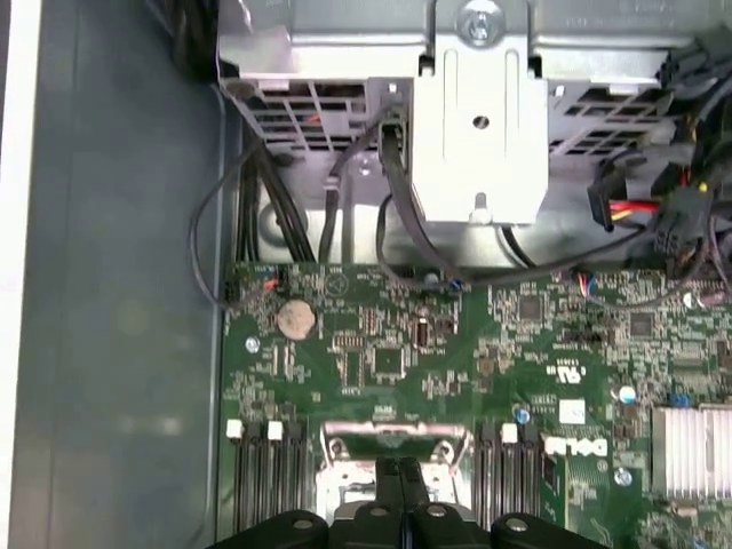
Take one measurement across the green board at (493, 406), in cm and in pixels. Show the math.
True size ≈ 22.6 cm
Endpoints: (222, 400), (653, 410)
Size in the image = sqrt((653 - 222)^2 + (410 - 400)^2) = 431 px
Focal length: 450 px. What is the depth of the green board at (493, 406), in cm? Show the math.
Depth = focal length * true size / size in the image = 450 * 22.6 / 431 = 23.6 cm
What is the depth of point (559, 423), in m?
0.234
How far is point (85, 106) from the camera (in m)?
0.123
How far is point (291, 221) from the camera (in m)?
0.254
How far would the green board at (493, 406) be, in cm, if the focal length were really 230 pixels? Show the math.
Depth = focal length * true size / size in the image = 230 * 22.6 / 431 = 12.1 cm
